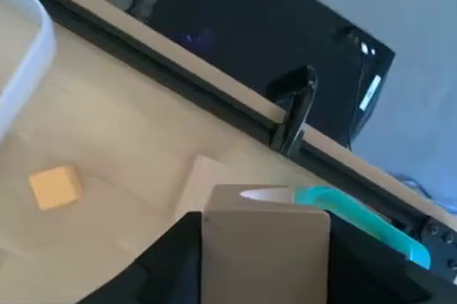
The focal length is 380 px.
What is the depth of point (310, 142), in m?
0.360
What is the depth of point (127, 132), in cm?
34.5
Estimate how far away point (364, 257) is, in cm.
7.6
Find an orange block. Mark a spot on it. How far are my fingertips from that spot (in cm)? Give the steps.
Where the fingertips would meet: pixel (249, 236), depth ~ 10.9 cm
Orange block: pixel (56, 188), depth ~ 31.3 cm
Ahead = object depth - fingertip depth = 31.3 - 10.9 = 20.4 cm
Right of the fingertips ~ -13.8 cm
Down from the fingertips ~ -0.5 cm
Distance = sqrt(ahead**2 + right**2 + down**2) = sqrt(20.4**2 + (-13.8)**2 + (-0.5)**2) = 24.6 cm
